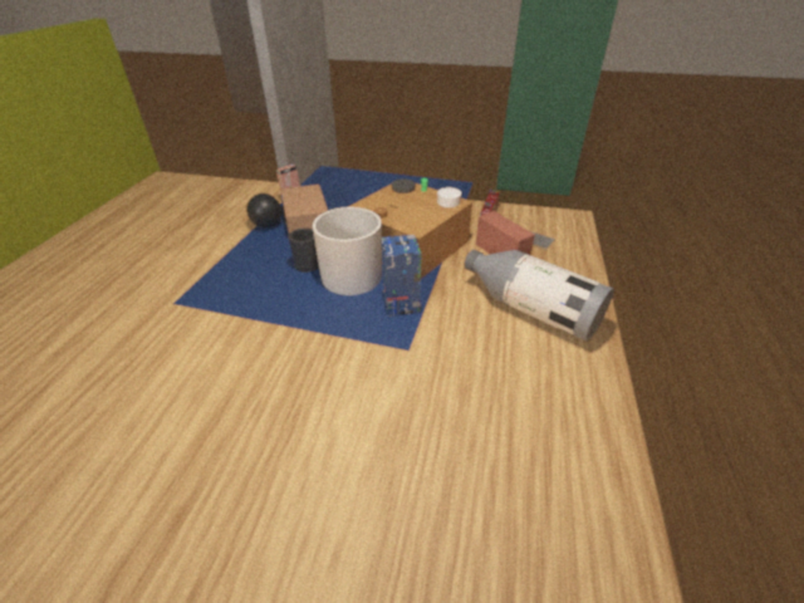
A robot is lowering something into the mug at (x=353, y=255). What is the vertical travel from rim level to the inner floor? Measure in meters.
0.09

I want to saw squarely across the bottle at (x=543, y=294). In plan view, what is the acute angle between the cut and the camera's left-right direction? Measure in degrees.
49

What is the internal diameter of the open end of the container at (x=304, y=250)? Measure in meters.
0.03

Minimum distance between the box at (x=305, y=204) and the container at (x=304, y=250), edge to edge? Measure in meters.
0.06

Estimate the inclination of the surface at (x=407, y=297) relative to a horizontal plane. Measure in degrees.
90

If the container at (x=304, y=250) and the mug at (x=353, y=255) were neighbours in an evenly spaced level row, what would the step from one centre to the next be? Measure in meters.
0.08

